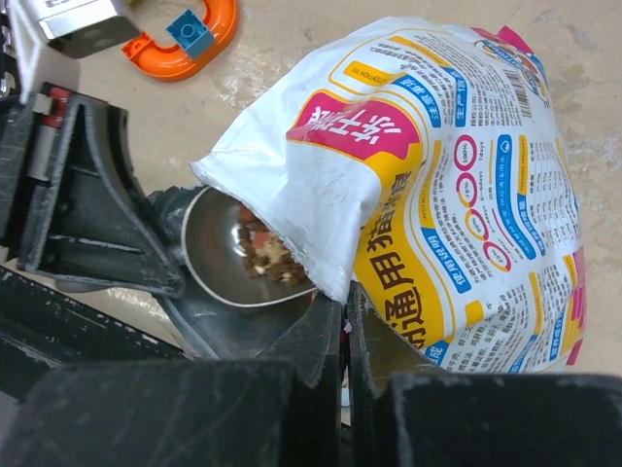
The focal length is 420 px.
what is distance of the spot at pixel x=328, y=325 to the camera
About 101mm from the camera.
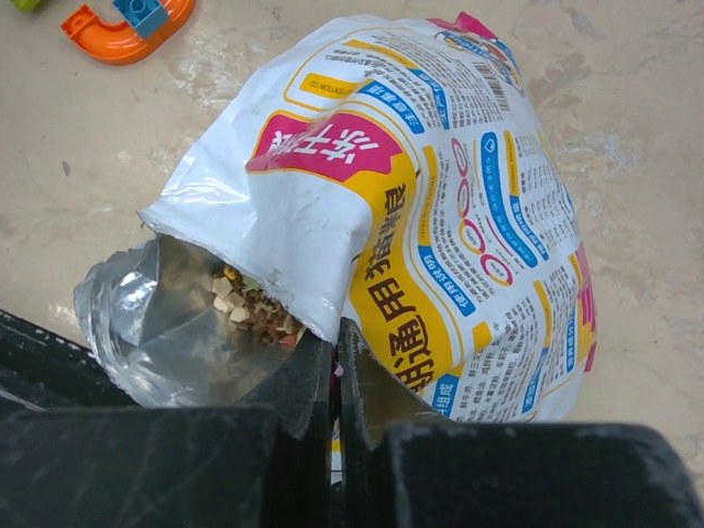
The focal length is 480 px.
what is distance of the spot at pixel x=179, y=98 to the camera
About 430mm from the camera.
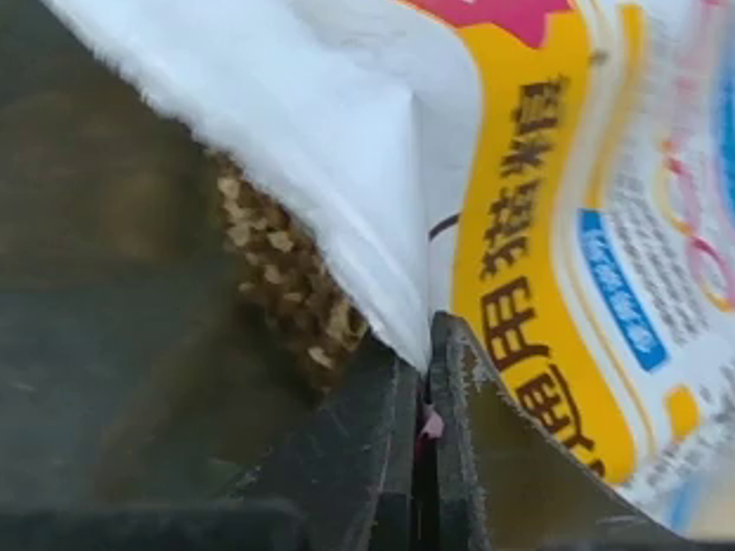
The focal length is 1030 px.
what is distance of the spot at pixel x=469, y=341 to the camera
About 131mm from the camera.
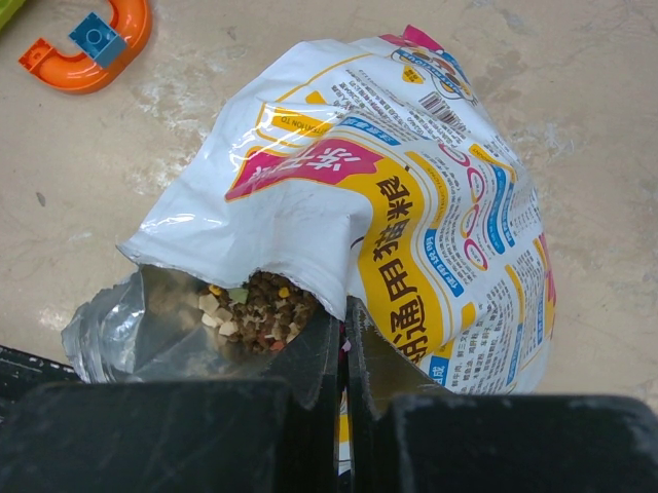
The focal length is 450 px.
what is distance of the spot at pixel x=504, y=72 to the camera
About 428mm from the camera.
